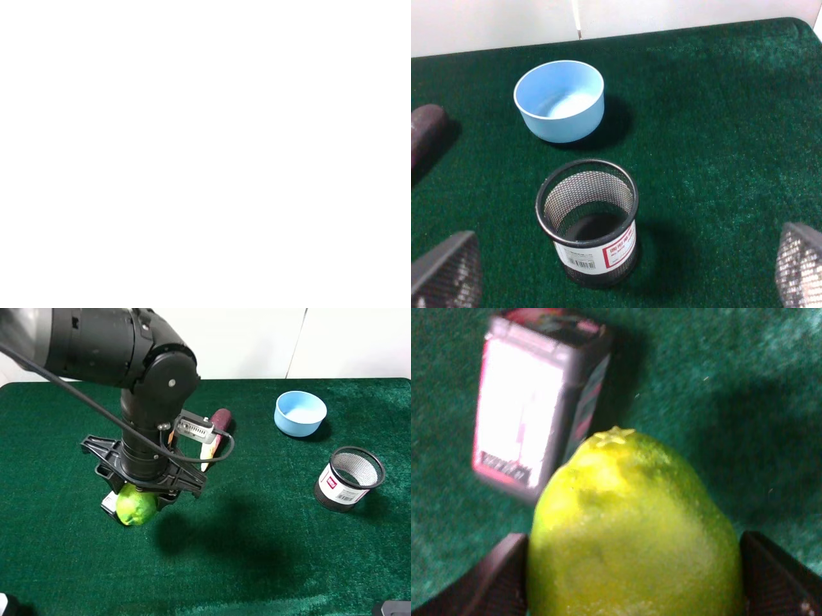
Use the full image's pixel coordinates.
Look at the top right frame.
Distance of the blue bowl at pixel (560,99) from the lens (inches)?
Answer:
21.5
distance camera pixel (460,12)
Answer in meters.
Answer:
0.621
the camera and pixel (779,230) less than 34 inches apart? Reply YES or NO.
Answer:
YES.
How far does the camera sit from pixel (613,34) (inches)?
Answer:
27.0
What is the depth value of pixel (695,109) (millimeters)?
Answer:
525
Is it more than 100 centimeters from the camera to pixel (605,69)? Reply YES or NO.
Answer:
NO.
